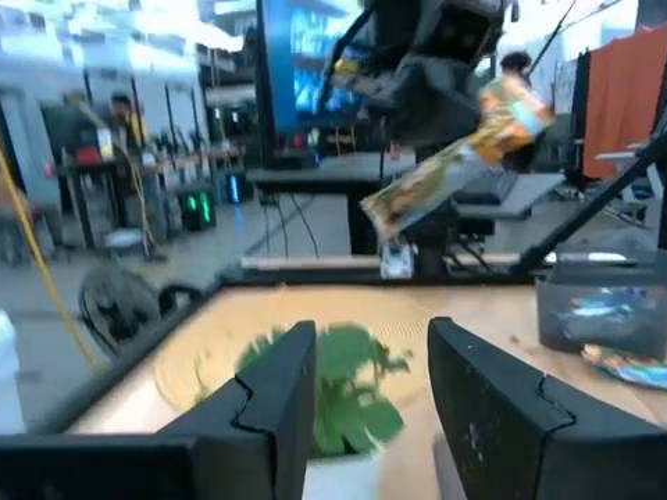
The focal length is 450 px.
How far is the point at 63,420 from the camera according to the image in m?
0.423

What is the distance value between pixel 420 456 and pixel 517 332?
25.9 cm

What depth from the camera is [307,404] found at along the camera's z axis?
0.087m

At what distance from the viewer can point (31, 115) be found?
425.9 cm

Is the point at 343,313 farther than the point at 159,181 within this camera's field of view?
No

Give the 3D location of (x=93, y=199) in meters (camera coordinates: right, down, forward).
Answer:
(-2.305, -0.487, 4.277)

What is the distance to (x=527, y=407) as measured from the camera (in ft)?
0.209

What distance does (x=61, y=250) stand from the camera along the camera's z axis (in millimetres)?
4541

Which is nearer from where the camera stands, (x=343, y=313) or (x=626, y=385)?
(x=626, y=385)

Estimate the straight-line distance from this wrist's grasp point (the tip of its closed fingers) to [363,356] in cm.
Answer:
16.4

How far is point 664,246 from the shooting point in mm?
673

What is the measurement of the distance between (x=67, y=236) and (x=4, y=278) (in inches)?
26.55

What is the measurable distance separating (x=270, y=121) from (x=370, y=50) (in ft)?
3.103

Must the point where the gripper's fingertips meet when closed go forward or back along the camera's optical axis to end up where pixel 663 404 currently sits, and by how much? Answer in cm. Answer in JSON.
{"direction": "forward", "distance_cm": 29.8}

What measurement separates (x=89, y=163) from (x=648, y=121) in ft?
15.194

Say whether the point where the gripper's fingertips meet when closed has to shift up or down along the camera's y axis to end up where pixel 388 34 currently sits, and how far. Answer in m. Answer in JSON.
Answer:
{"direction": "up", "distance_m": 0.204}

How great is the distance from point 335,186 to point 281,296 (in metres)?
0.528

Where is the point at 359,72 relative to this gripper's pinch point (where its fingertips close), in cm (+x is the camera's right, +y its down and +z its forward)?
(1.0, -15.1, 22.4)

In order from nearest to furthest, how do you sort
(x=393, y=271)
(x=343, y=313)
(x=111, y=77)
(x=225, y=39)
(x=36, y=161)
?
(x=343, y=313), (x=393, y=271), (x=36, y=161), (x=111, y=77), (x=225, y=39)

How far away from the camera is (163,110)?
5.130m

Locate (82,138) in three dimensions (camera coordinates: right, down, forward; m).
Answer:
(-2.333, -1.039, 4.134)

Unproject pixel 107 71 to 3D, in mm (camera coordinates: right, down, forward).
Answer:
(-2456, -1941, 4841)

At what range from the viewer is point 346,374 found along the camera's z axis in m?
0.259

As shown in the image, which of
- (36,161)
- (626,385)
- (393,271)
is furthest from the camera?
(36,161)

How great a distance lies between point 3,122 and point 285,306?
15.778 ft

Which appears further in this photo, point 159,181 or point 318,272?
point 159,181

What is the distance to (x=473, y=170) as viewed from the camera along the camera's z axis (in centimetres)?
27.3
